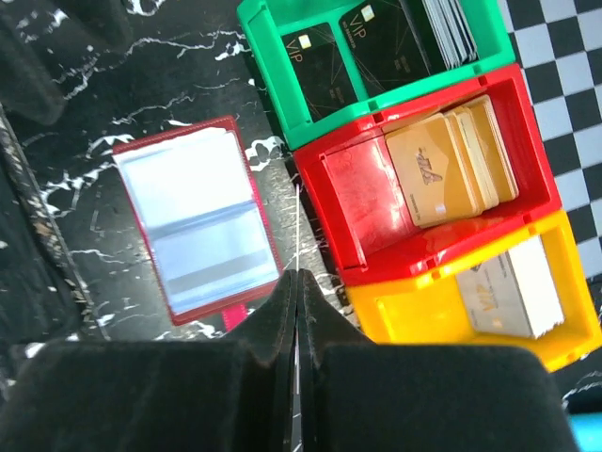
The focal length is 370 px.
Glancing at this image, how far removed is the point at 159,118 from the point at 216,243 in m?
0.116

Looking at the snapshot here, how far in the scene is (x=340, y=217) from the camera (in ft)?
0.967

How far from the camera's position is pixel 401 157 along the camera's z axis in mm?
335

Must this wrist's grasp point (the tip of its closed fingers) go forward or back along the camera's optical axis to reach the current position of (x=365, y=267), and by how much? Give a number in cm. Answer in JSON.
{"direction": "forward", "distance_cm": 14.8}

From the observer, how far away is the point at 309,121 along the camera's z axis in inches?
11.26

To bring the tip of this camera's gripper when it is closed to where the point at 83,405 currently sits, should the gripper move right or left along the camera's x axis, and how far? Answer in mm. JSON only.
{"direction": "left", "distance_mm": 16}

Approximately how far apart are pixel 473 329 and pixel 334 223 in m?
0.187

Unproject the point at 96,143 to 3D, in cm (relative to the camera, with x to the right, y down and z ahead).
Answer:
(-16.9, -7.1, 30.2)

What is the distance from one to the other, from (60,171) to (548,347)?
1.410 feet

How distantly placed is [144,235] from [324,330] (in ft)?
0.841

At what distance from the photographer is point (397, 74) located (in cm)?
31.9

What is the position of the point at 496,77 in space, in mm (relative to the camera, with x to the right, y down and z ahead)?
(146, -114, 275)

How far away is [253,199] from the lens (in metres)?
0.317

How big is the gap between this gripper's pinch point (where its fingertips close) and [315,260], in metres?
0.188

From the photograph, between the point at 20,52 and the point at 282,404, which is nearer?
the point at 282,404

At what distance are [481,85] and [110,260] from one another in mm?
325

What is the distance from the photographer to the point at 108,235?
0.306 m

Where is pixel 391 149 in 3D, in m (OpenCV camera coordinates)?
(0.083, -0.074, 0.337)

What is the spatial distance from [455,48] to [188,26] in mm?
223

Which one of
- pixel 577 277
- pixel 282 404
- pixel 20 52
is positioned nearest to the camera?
pixel 282 404

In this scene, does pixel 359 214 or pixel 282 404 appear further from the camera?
pixel 359 214

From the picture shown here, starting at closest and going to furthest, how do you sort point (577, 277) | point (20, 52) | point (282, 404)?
point (282, 404) < point (20, 52) < point (577, 277)

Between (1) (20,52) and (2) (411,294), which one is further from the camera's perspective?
(2) (411,294)

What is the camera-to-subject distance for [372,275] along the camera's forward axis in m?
0.292

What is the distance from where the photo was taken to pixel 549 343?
12.16 inches

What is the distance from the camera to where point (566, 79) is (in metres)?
0.353

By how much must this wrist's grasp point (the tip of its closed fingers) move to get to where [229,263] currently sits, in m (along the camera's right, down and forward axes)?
(-0.060, 0.008, 0.163)
